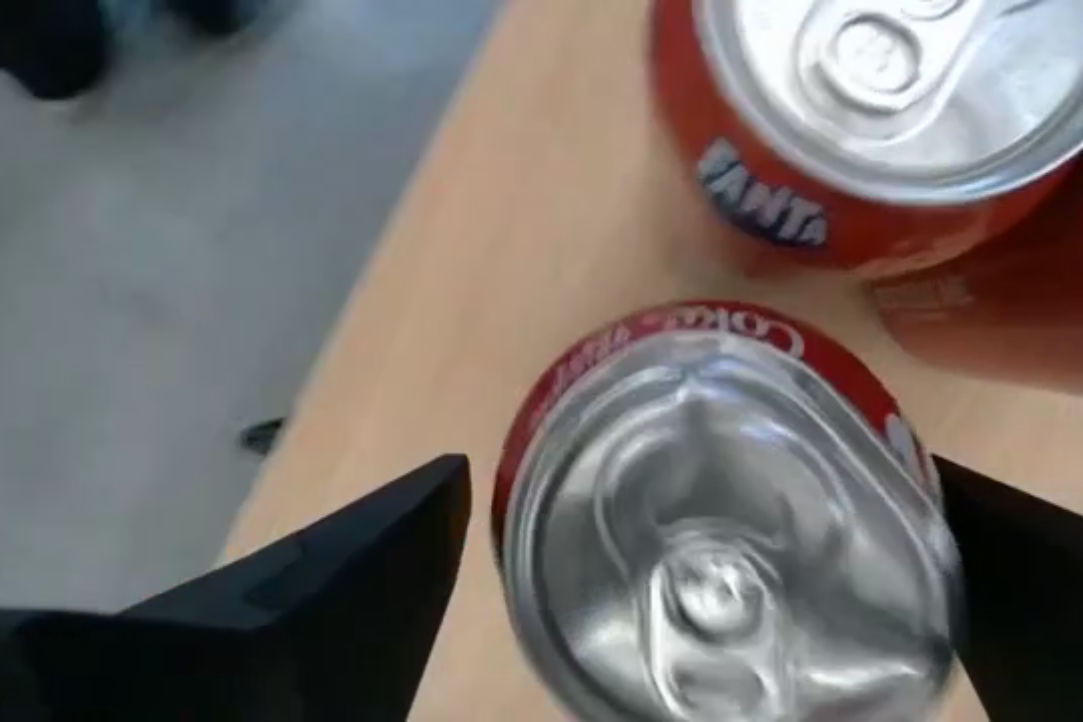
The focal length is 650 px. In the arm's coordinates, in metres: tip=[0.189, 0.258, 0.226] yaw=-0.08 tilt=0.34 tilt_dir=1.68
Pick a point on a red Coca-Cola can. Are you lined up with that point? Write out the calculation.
Red Coca-Cola can: pixel (733, 524)
Where the gripper would land: (677, 480)
Offset right in the picture ≈ 0.006 m
Offset up in the picture ≈ 0.000 m
Picture right, in the arm's axes = (cos(yaw), sin(yaw)) = (cos(-0.08), sin(-0.08)) = (0.997, -0.080)
Picture up, in the arm's axes = (-sin(yaw), cos(yaw)) = (0.080, 0.997)
Move = offset right × picture right + offset up × picture up = 0.006 × (0.997, -0.080) + 0.000 × (0.080, 0.997) = (0.006, 0.000) m
Target = tip + move = (0.189, 0.258) + (0.006, 0.000) = (0.195, 0.258) m
Length of the move = √(0.006² + 0.000²) = 0.006 m
Lined up (within 0.02 m)? 0.006 < 0.02, so yes
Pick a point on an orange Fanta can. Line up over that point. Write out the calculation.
Orange Fanta can: pixel (913, 121)
Where the gripper would land: (677, 480)
Offset right in the picture ≈ 0.027 m
Offset up in the picture ≈ 0.048 m
Picture right, in the arm's axes = (cos(yaw), sin(yaw)) = (cos(-0.08), sin(-0.08)) = (0.997, -0.080)
Picture up, in the arm's axes = (-sin(yaw), cos(yaw)) = (0.080, 0.997)
Move = offset right × picture right + offset up × picture up = 0.027 × (0.997, -0.080) + 0.048 × (0.080, 0.997) = (0.031, 0.046) m
Target = tip + move = (0.189, 0.258) + (0.031, 0.046) = (0.220, 0.304) m
Length of the move = √(0.031² + 0.046²) = 0.055 m
Lined up already (within 0.02 m)? 0.055 ≥ 0.02, so no
